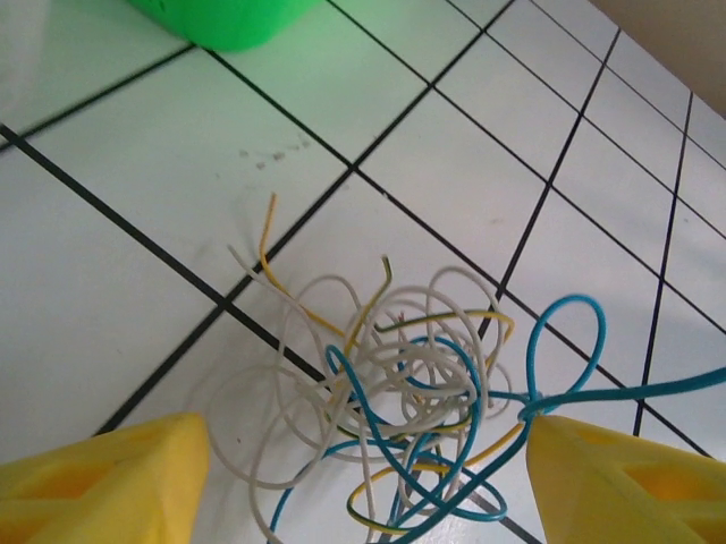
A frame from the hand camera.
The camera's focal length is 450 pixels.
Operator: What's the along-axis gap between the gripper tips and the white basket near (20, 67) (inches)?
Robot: The white basket near (20, 67): 3.6 in.
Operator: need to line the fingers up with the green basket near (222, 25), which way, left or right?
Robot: The green basket near (222, 25)? left.
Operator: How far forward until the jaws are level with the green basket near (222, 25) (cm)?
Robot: 16.6 cm.
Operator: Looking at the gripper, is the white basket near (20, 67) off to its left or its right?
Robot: That's left.
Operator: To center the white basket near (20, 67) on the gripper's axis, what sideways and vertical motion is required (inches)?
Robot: Move the gripper 4.4 in left and 2.7 in up.
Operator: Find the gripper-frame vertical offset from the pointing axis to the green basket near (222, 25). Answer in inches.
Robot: The gripper should go 3.3 in up.
